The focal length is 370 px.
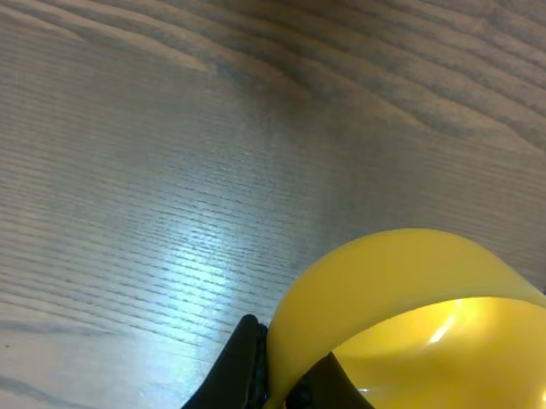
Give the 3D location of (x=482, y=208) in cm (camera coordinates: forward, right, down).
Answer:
(24.2, 13.9, 0.3)

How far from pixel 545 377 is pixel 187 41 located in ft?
0.721

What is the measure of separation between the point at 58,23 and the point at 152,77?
0.192 feet

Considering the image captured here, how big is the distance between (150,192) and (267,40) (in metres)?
0.115

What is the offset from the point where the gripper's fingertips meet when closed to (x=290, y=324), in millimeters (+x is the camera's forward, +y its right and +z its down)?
(-16, 4, -8)

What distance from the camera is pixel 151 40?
0.211m

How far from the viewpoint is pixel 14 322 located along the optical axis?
0.246 meters

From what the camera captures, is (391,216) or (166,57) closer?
(166,57)

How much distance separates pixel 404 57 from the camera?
21.9cm

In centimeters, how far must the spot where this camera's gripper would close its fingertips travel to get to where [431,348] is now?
5.4

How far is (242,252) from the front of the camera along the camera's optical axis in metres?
0.241

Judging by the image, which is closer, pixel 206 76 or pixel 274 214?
pixel 206 76

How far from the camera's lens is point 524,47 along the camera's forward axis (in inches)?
8.68

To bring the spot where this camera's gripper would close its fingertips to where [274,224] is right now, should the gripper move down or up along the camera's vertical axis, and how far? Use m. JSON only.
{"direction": "up", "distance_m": 0.021}

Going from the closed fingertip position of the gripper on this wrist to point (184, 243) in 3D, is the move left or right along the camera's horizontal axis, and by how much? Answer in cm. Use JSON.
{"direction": "left", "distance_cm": 5.7}

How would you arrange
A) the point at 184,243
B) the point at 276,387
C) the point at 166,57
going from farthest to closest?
the point at 184,243 → the point at 166,57 → the point at 276,387

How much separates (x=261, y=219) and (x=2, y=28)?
0.599ft

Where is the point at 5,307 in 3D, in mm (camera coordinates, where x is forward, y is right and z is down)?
(243, -177, 68)

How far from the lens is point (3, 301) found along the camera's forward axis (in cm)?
24.2

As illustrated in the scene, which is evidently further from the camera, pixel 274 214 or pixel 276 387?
pixel 274 214

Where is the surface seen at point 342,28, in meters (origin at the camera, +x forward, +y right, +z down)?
(0.214, 0.041, -0.102)

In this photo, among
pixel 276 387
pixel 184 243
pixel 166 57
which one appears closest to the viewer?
pixel 276 387

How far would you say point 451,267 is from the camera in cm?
7.7

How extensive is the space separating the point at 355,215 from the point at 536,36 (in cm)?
15.2

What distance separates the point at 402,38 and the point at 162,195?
173 millimetres

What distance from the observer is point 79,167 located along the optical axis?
0.225m

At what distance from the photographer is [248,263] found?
0.243 meters
